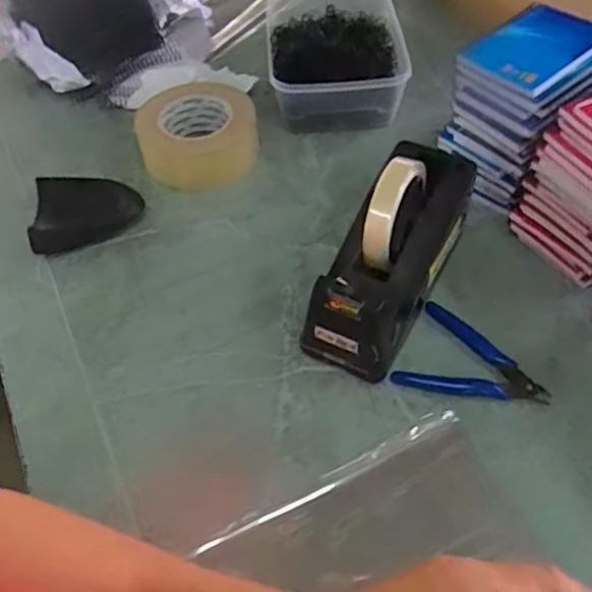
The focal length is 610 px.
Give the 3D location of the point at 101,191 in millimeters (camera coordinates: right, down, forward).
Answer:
(-208, -112, 655)

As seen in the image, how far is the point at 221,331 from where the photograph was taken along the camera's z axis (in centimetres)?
55.3

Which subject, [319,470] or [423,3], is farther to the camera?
[423,3]

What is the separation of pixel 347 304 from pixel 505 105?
10.15 inches

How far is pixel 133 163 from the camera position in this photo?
2.277 feet

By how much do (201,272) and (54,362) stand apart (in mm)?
158

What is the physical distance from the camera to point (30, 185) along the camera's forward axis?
2.322ft

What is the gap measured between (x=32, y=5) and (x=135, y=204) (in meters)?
0.355

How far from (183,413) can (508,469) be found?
0.260 metres

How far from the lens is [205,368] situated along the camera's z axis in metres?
0.530

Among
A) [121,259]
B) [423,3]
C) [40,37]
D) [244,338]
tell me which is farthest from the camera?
[423,3]

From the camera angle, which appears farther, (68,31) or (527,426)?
(68,31)

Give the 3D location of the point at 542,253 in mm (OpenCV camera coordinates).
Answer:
(240, -41, 595)

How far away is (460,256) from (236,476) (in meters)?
0.304

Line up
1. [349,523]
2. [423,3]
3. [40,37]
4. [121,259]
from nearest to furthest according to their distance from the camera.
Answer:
[349,523]
[121,259]
[40,37]
[423,3]

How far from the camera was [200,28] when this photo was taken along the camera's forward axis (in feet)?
3.068

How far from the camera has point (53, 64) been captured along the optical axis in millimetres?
753

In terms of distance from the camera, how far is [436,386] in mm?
506

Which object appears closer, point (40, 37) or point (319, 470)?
point (319, 470)

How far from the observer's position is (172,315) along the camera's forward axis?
0.560 meters

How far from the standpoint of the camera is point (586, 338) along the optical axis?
0.542 metres

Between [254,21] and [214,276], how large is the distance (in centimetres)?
48.7

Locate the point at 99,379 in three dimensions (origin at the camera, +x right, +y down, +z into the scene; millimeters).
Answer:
(-169, 72, 525)
